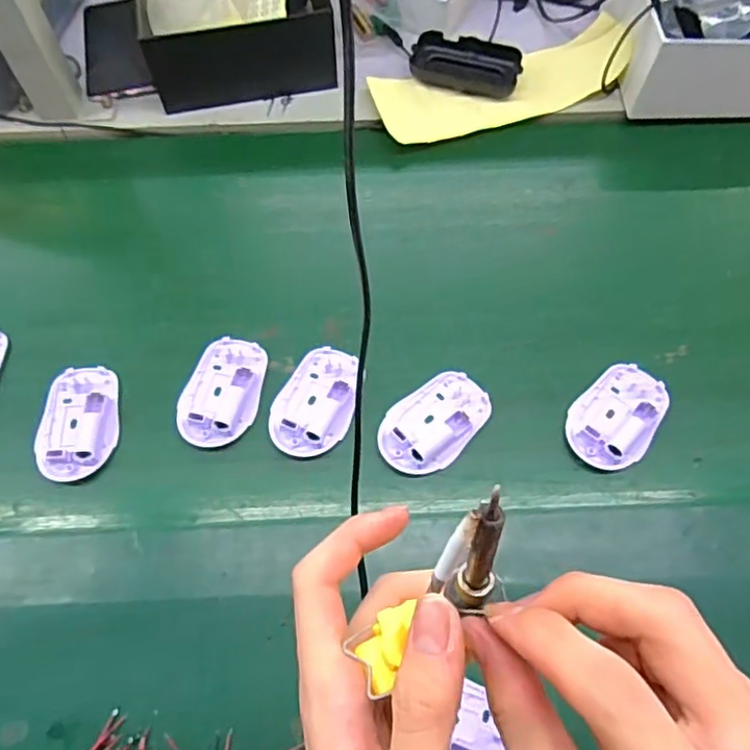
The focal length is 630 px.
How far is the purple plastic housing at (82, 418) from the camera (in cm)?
50.9
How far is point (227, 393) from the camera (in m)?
0.511
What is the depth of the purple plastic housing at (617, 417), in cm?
49.9
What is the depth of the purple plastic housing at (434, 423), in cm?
50.6
